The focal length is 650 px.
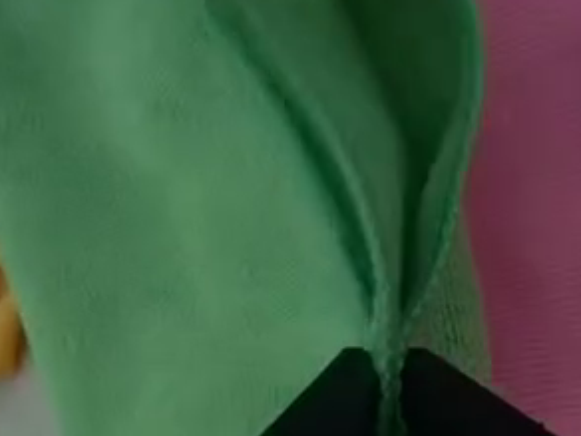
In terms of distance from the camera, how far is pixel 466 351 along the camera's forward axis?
10.8 centimetres

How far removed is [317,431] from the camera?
0.234ft

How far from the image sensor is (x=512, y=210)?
0.150m

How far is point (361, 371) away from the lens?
3.62 inches

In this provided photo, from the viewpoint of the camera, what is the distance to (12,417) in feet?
0.733

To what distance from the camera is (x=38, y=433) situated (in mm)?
216

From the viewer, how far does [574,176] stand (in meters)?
0.148

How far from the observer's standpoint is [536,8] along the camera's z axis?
15.9 centimetres
